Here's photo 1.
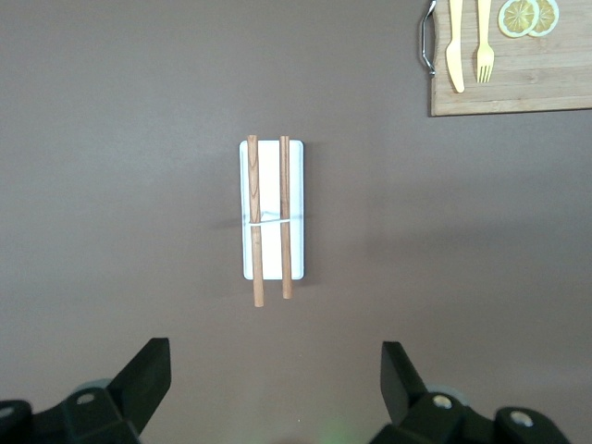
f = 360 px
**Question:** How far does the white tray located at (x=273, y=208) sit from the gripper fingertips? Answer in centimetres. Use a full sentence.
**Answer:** From the end effector fingertips to the white tray located at (x=273, y=208) it is 45 cm.

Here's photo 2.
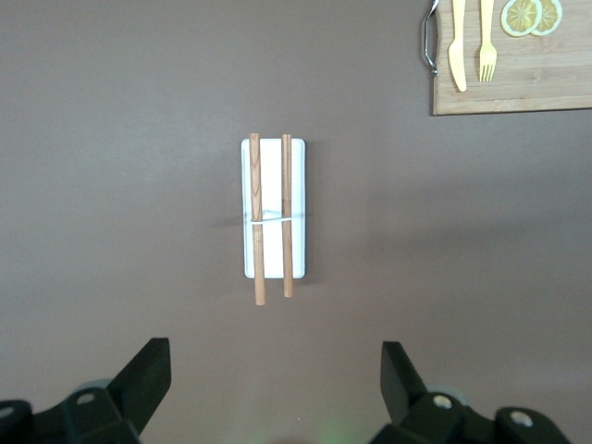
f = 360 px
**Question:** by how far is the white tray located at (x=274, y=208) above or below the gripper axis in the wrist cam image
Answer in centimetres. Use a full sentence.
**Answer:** From the hand camera's perspective, the white tray located at (x=274, y=208) is offset from the gripper centerline by 5 cm up.

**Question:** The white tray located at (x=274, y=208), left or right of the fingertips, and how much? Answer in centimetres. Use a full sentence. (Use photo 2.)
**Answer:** The off-center distance of the white tray located at (x=274, y=208) from the gripper centerline is 3 cm to the left.

